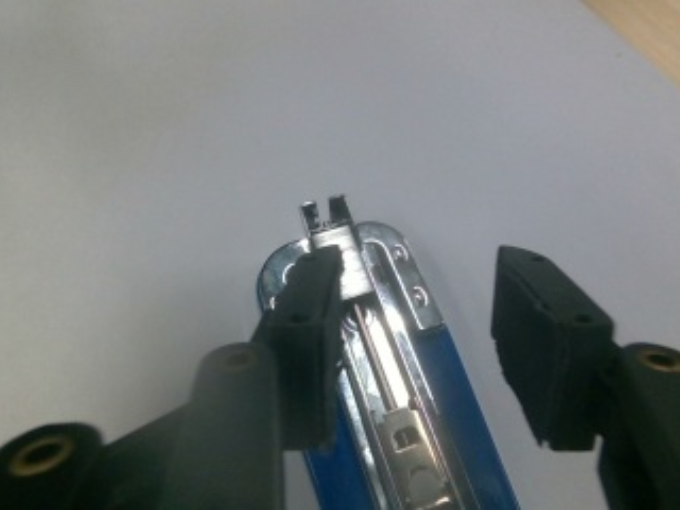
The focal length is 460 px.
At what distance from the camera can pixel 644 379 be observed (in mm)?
58

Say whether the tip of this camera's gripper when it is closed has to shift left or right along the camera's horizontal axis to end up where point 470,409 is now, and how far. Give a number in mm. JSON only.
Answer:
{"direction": "right", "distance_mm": 21}

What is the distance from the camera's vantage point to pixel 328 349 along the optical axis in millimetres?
78

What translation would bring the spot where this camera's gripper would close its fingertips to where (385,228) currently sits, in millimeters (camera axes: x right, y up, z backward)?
(-2, 16, -50)

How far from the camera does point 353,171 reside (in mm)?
199

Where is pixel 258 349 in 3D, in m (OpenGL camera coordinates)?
(-0.013, -0.015, -0.074)

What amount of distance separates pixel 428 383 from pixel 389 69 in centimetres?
16.4

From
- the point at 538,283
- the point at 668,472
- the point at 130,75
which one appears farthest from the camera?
the point at 130,75

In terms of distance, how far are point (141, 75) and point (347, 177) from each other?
0.125 metres

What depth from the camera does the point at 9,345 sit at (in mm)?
169

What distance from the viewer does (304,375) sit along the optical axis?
76 millimetres

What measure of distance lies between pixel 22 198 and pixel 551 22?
0.894ft

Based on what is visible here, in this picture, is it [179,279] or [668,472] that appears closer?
[668,472]

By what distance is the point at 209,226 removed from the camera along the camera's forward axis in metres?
0.189

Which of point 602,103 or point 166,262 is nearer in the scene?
point 166,262

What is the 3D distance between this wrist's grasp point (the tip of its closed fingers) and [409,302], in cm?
3.6

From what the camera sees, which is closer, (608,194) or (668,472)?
(668,472)

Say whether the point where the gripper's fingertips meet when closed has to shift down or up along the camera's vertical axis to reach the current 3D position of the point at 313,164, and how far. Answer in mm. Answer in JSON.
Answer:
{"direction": "up", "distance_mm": 46}

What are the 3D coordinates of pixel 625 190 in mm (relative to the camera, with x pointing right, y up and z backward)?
(120, 27, -184)

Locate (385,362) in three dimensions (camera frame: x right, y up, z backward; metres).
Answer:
(0.013, -0.030, -0.129)

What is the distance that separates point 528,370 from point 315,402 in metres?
0.036

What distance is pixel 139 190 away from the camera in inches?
7.92

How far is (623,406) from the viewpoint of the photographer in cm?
5.9

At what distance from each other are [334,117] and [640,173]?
13.8 cm

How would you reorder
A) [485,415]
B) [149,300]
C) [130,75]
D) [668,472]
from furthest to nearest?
[130,75]
[149,300]
[485,415]
[668,472]

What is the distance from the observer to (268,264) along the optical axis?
0.159 metres

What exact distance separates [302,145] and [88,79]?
12.0 cm
